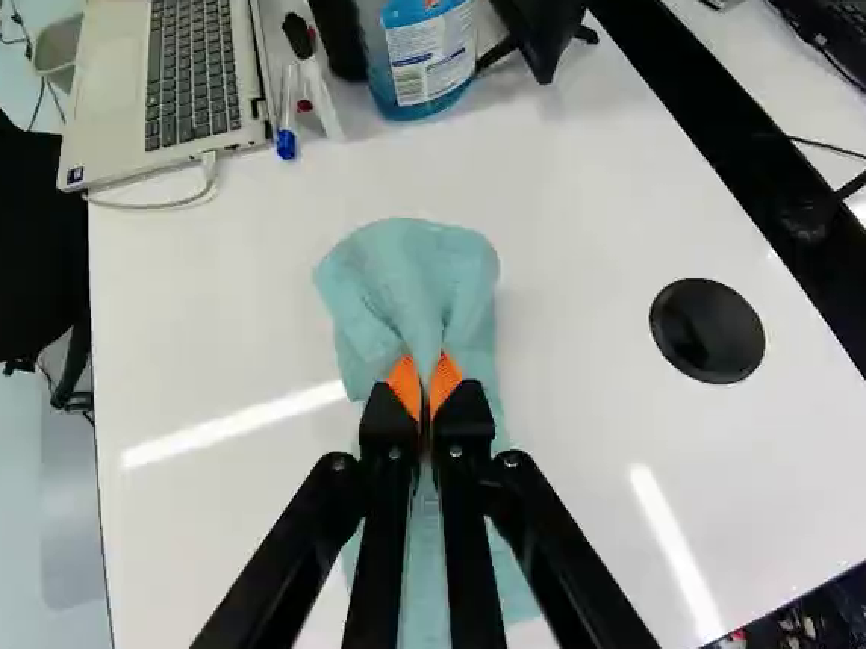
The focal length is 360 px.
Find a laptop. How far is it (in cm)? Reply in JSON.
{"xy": [173, 88], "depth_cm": 40.2}
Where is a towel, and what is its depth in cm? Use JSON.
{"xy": [404, 286], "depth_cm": 20.2}
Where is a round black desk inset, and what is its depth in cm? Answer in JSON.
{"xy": [707, 330], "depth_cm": 29.5}
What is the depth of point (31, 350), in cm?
63.2
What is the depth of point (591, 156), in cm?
36.1
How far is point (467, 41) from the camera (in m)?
0.334
